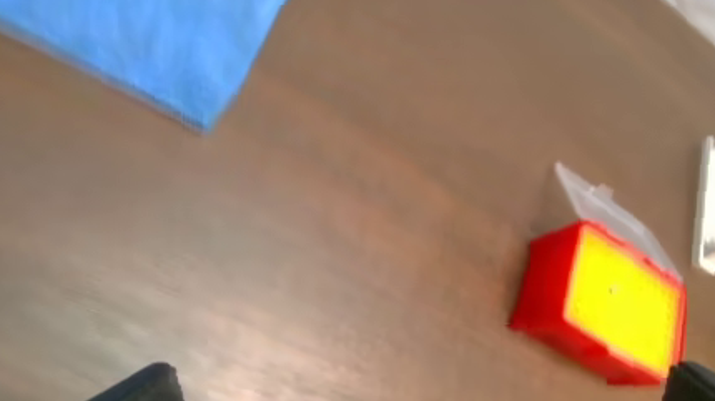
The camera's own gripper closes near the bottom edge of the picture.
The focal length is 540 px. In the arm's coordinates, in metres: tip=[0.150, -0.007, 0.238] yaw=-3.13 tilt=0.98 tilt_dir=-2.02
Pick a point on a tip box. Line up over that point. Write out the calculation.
Tip box: at (604, 303)
Going straight down, the gripper lands at: (185, 398)
Offset right in the picture: about 0.267 m
Offset up in the picture: about 0.078 m
Picture right, in the arm's axes = (cos(yaw), sin(yaw)) = (cos(-3.13), sin(-3.13)) = (-1.000, -0.012)
Picture up, in the arm's axes = (-sin(yaw), cos(yaw)) = (0.012, -1.000)
Move = offset right * picture right + offset up * picture up = 0.267 * (-1.000, -0.012) + 0.078 * (0.012, -1.000) = (-0.266, -0.081) m
Goal = tip + move = (0.150, -0.007) + (-0.266, -0.081) = (-0.116, -0.088) m
Length of the move = sqrt((-0.266)^2 + (-0.081)^2) = 0.278 m
Lined up before the move (within 0.02 m)? 0.278 >= 0.02, so no
